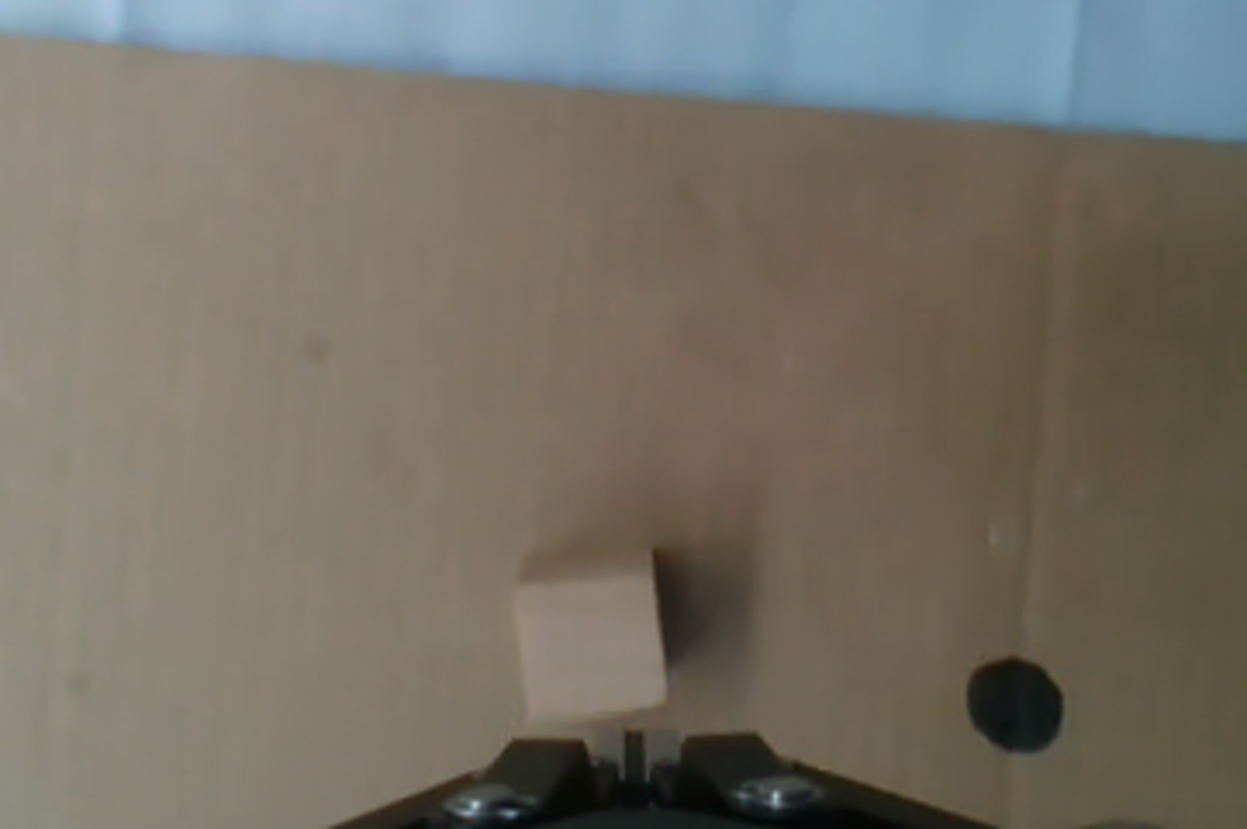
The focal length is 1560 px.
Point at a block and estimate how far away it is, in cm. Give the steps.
Pixel: (588, 595)
Edges: (581, 550), (599, 715)
Span in pixels = sqrt((599 - 581)**2 + (715 - 550)**2) = 166 px
Real span ~ 3.8 cm
Distance from the camera = focal length * real span / span in pixels = 1560 * 3.8 / 166 = 35.7 cm
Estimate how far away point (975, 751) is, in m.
0.360
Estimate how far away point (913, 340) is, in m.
0.355
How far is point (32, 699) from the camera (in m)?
0.359
